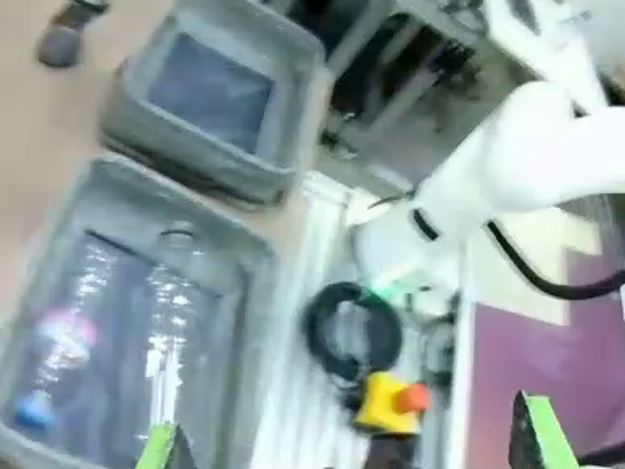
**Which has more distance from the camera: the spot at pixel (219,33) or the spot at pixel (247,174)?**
The spot at pixel (219,33).

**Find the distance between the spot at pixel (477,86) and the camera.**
Approx. 310.6 centimetres.

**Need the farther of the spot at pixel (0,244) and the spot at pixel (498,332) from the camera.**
The spot at pixel (498,332).

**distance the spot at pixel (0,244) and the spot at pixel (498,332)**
Approx. 77.4 centimetres.

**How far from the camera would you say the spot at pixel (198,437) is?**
Approx. 51.6 centimetres.

